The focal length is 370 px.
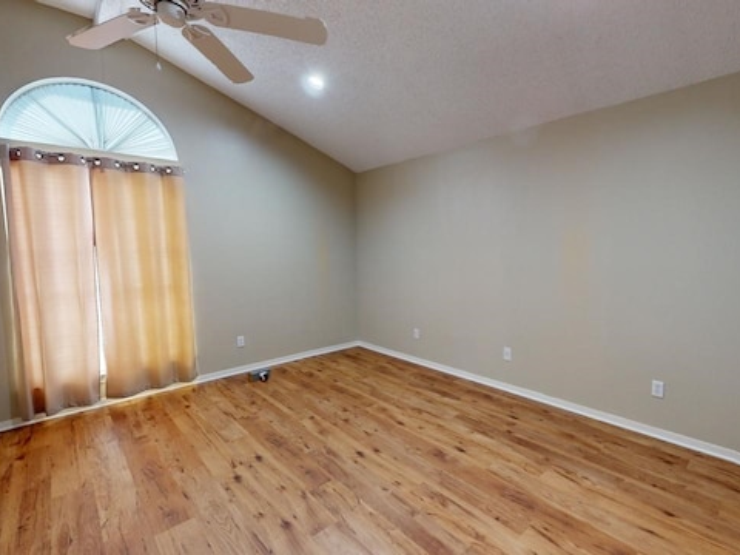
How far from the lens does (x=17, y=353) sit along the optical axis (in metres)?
3.06

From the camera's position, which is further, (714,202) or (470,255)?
(470,255)

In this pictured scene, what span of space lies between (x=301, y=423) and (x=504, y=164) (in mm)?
2759

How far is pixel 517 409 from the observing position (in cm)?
295

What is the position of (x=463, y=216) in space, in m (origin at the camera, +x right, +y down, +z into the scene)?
(0.95, -0.61, 3.65)

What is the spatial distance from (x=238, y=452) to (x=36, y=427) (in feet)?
5.64

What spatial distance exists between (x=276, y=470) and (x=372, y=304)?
2.77m

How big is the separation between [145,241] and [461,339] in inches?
122

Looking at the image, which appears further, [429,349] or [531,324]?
[429,349]

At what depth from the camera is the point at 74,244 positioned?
10.5 feet

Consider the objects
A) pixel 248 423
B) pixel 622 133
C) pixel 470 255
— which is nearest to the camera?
pixel 622 133

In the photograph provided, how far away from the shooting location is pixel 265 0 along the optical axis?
2.47 meters

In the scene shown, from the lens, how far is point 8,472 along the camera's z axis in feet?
8.06

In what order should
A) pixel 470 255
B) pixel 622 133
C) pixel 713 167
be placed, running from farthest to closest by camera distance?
pixel 470 255 > pixel 622 133 > pixel 713 167

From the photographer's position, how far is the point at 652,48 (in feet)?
6.62

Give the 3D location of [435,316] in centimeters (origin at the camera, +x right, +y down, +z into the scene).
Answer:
(74, 43, 403)

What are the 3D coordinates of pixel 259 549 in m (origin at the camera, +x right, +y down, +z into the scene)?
(-0.47, 1.20, 1.71)

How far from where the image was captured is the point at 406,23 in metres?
2.34

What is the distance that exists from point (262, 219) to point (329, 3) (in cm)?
234

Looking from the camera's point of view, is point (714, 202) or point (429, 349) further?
point (429, 349)

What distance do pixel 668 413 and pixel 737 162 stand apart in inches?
64.9

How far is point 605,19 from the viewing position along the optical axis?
6.34 feet

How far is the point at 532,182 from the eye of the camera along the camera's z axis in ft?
10.00
